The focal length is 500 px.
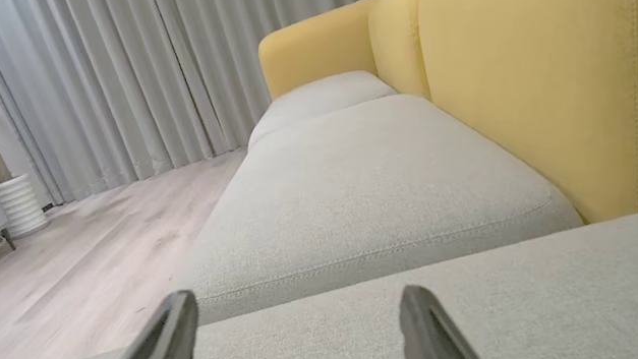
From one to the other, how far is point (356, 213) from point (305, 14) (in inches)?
122.33

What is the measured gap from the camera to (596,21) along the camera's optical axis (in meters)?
0.561

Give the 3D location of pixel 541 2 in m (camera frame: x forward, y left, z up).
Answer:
(0.677, -0.276, 0.216)

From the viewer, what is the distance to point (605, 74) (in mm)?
563

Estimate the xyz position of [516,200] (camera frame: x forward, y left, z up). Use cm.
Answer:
(62.5, -23.9, -2.7)

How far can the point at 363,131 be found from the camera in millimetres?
1119

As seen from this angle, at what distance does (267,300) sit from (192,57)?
128.69 inches

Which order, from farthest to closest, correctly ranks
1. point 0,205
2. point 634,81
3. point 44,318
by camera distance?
point 0,205 > point 44,318 > point 634,81

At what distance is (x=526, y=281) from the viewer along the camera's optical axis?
386 millimetres

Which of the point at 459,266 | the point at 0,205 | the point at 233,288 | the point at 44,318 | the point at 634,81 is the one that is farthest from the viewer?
the point at 0,205

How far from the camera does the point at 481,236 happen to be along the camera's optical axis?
0.595 m

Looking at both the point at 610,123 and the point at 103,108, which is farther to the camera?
the point at 103,108

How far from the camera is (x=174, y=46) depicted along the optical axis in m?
3.593

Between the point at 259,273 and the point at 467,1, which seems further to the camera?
the point at 467,1

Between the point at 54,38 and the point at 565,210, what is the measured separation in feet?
12.369

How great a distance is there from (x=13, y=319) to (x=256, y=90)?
2.368 metres

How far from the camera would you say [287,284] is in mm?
613

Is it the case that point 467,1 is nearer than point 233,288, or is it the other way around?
point 233,288

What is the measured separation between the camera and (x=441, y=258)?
1.954 feet

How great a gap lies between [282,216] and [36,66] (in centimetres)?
356.5

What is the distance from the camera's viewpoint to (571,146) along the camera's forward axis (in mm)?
655

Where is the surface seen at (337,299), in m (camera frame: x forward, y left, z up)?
(0.433, -0.016, -0.106)

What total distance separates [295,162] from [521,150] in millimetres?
410
